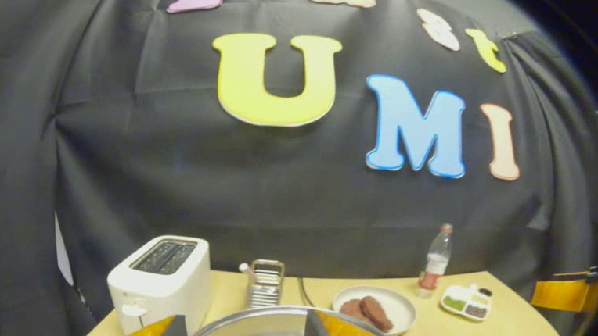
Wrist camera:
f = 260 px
Please tell me the depth of point (353,104) as seen from the camera.
Options: 0.69 meters | 1.32 meters | 0.36 meters
Answer:
0.69 meters
what depth is point (435,177) at
Options: 0.73 meters | 0.44 meters
Answer:
0.73 meters
What is the distance between the camera and point (157,84)?
Options: 0.28 meters | 0.59 meters | 1.22 meters
Answer:
0.59 meters
Depth reading at point (70,89)?
Options: 0.53 meters | 0.92 meters | 2.73 meters | 1.58 meters
Answer:
0.53 meters
what is distance of point (120,177) to the camera
Options: 0.30 meters | 0.57 meters
Answer:
0.57 meters
If I'm looking through this camera, how far away is point (59,85)?
Options: 0.34 meters | 0.51 meters
Answer:
0.51 meters
